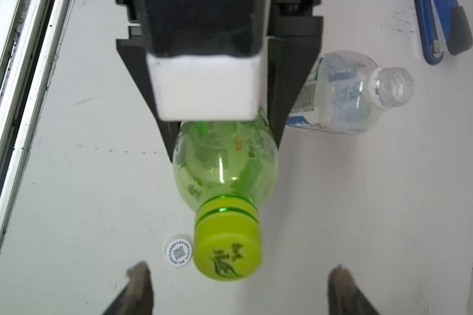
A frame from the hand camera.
### L/R offset to the white cap at (178, 253) from the tips? Report lengths in inches. Answer in JSON. Use signs: + is left.
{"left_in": 2.7}

